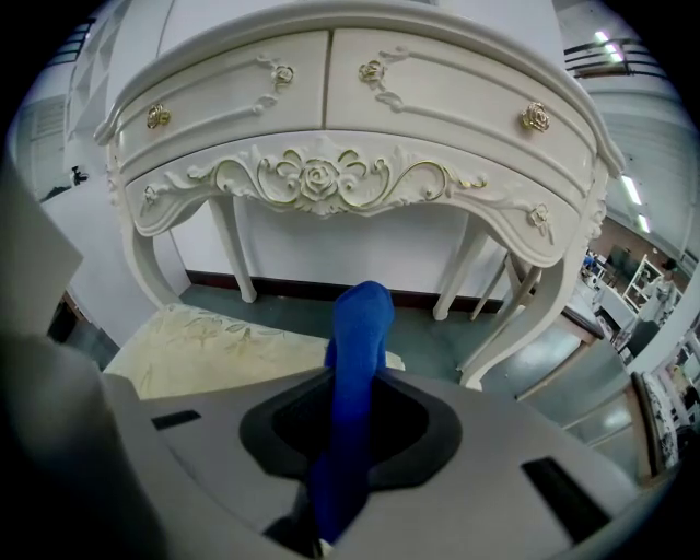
Input: Please report the distance between the lens and the surface at column 396, row 188. [cm] Format: JSON
Output: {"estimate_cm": 14.1}
Input: What is the depth value of the surface at column 436, row 277? [cm] Format: JSON
Output: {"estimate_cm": 69.3}
Input: Checking: how far is the surface at column 219, row 187 from my camera right now? [cm] Format: JSON
Output: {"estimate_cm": 13.8}
Input: Need depth of the surface at column 364, row 329 from the camera. [cm] Format: JSON
Output: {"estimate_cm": 10.4}
Input: Which is closer to the camera if you compare the surface at column 307, row 193 and the surface at column 222, row 373? Format: JSON
Output: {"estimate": "surface at column 222, row 373"}
